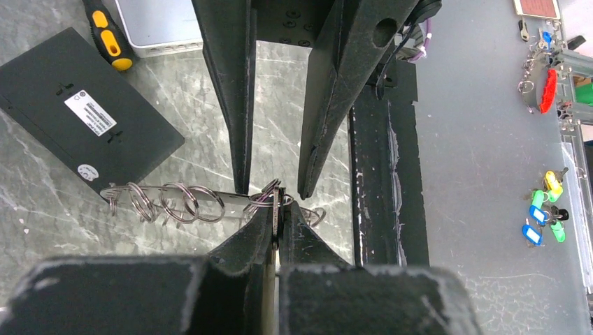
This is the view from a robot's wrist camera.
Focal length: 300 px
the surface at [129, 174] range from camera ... 305mm
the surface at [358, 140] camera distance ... 439mm
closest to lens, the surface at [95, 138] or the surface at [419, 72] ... the surface at [95, 138]
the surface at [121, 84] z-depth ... 314mm
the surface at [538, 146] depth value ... 591mm
